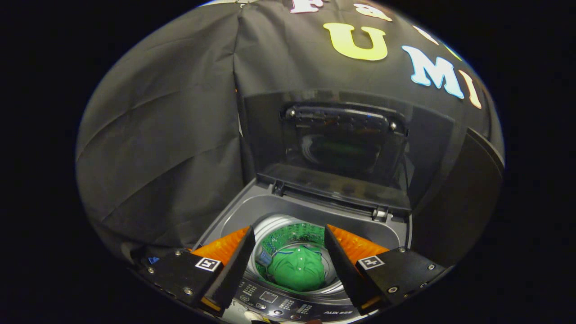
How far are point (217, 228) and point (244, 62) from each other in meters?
0.764

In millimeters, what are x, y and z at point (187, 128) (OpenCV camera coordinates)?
(-442, -191, 485)

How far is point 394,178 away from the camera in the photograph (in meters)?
0.195

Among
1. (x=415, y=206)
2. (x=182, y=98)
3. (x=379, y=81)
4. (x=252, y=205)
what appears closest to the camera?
(x=415, y=206)

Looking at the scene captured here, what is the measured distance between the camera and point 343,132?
0.643 feet

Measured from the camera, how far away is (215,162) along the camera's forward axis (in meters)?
0.633

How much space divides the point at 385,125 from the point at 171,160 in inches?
28.03

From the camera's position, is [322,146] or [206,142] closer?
[322,146]

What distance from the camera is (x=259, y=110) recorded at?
231mm

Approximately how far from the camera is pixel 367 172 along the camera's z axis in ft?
0.699

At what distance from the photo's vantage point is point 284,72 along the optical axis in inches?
21.47

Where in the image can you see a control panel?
(288, 306)

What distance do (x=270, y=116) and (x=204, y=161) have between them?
1.707 ft

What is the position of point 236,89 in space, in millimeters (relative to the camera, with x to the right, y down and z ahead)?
(-265, -426, 570)

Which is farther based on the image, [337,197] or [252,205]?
[252,205]

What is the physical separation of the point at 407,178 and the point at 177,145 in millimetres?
739

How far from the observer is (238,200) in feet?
0.952

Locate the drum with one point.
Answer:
[292,234]

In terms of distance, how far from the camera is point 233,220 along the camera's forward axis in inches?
10.19
